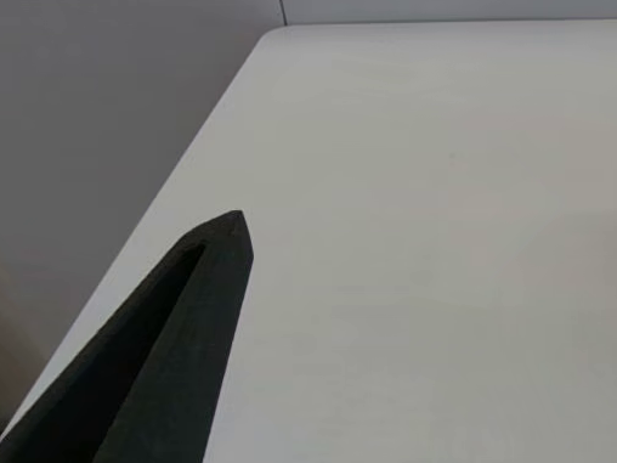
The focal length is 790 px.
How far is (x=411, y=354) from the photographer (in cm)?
39.6

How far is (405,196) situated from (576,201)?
110 millimetres

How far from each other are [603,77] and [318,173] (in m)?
0.243

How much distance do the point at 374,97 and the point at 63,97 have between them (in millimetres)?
374

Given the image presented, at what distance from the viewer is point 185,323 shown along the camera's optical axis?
100 mm

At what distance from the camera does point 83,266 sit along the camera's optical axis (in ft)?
3.288

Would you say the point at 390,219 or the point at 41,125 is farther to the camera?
the point at 41,125

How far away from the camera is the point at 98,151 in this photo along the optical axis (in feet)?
2.919

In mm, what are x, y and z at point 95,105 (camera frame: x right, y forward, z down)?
(-203, 855, -124)

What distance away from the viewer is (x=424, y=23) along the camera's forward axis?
28.16 inches

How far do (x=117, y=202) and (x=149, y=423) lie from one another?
864 mm

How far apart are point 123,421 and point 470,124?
50.9 cm

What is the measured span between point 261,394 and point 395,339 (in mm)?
71

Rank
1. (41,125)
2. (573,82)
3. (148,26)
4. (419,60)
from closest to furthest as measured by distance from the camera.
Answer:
(573,82), (419,60), (148,26), (41,125)

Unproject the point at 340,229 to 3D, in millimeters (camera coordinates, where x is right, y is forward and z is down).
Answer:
(22, 490, -1)

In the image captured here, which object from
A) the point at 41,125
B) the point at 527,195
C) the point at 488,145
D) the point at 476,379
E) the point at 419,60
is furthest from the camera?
the point at 41,125

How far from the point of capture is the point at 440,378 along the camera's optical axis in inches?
14.91

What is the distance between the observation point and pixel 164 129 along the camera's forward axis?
857mm

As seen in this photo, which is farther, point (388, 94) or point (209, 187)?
point (388, 94)

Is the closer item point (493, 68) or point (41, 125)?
point (493, 68)

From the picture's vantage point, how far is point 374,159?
1.791 ft

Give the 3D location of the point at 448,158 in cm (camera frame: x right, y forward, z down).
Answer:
(9.7, 53.5, -5.0)

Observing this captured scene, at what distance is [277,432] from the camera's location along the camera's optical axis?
0.372 m
